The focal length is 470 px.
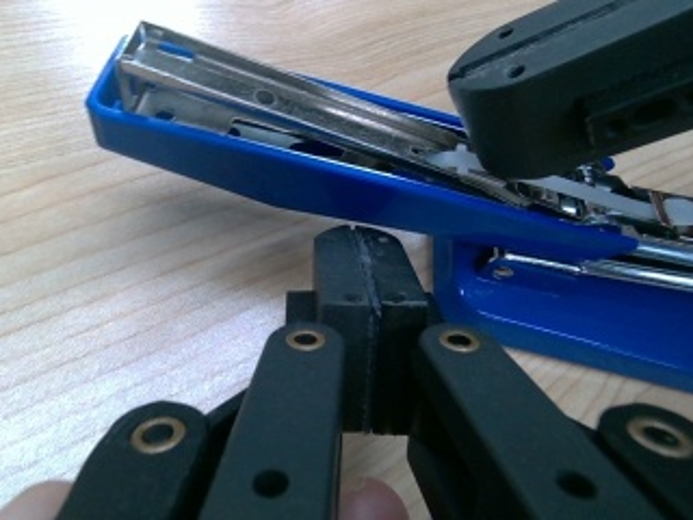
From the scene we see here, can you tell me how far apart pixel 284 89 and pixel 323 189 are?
0.022m

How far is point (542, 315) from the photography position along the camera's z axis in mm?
115

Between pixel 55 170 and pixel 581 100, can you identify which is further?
pixel 55 170

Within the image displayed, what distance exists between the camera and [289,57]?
15.8 centimetres

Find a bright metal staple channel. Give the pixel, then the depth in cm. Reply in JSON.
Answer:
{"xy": [280, 139], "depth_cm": 9.3}

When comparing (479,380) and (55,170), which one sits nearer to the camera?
(479,380)

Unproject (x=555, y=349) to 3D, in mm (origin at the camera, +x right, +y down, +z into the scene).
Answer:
(50, 22, 118)

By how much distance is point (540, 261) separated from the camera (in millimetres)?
111

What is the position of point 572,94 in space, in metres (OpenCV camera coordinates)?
(0.035, -0.026, 0.077)

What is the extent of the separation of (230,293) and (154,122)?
43 mm

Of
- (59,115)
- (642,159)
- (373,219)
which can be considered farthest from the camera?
(642,159)

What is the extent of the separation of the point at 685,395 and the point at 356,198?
0.102m

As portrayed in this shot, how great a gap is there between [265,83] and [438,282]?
6.3cm

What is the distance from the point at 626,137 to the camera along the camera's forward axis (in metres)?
0.079

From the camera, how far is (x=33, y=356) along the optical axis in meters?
0.091

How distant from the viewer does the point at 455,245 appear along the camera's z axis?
11.8cm

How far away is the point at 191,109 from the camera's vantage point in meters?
0.089

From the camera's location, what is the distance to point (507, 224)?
9.9cm
